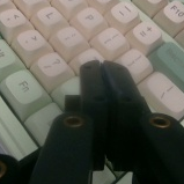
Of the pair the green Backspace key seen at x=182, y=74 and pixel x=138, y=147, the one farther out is the green Backspace key seen at x=182, y=74.
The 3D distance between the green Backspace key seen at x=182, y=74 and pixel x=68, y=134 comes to 9.1 centimeters.
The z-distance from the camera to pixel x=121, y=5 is 15.2 centimeters.
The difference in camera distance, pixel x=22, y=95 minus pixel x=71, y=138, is 5.3 centimeters.
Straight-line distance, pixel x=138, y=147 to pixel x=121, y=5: 10.3 centimeters.
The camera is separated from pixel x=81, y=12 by 14.8 centimeters.
